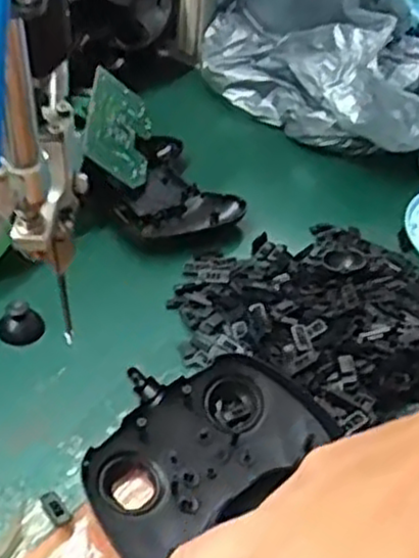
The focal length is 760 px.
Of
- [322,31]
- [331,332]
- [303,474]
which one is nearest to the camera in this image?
[303,474]

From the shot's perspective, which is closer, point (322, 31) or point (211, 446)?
point (211, 446)

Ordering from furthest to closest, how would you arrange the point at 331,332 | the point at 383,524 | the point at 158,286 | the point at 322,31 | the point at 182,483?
the point at 322,31, the point at 158,286, the point at 331,332, the point at 182,483, the point at 383,524

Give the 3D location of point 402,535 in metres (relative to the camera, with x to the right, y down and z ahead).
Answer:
(0.041, 0.055, 0.162)

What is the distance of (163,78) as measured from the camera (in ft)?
2.36

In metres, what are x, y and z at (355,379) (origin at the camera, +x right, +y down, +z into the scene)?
(0.080, 0.055, 0.414)

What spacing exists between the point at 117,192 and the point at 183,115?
0.20 m

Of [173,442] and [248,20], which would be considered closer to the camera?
[173,442]

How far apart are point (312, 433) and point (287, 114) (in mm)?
331

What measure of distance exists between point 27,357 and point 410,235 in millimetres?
278

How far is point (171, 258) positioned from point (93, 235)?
5.4 cm

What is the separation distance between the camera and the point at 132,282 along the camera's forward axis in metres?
0.49

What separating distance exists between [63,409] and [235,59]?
1.262 feet

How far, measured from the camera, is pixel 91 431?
1.319ft

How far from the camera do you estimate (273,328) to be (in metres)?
0.45

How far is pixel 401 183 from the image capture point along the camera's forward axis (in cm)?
60.6

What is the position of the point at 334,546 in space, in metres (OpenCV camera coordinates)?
(0.028, 0.059, 0.168)

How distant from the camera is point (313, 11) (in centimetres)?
64.3

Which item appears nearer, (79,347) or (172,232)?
(79,347)

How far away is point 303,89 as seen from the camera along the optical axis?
24.30 inches

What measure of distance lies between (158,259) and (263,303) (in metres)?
0.08

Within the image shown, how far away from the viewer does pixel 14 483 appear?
1.227ft

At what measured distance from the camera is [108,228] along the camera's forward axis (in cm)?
50.6
